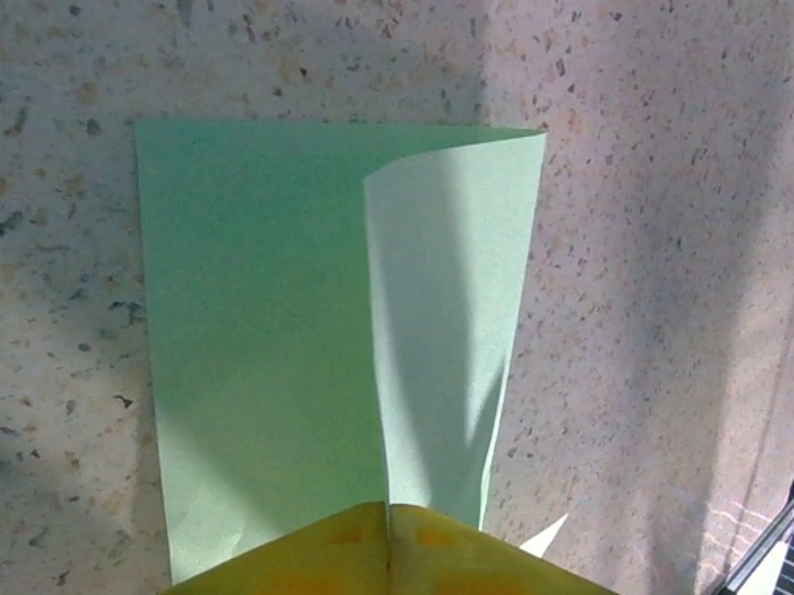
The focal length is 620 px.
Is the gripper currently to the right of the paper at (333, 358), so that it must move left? yes
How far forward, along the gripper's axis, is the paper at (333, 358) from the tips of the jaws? 4.5 centimetres
